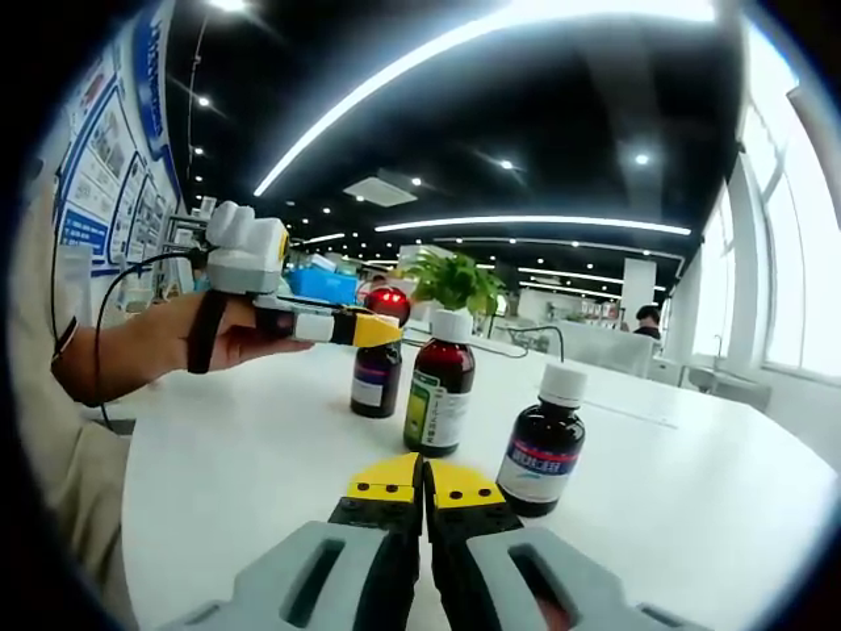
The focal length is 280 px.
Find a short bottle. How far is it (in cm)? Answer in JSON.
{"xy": [377, 364], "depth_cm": 25.8}
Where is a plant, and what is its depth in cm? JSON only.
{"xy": [451, 281], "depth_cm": 92.5}
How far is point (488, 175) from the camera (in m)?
3.246
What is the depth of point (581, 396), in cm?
14.1
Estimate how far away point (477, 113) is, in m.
2.165
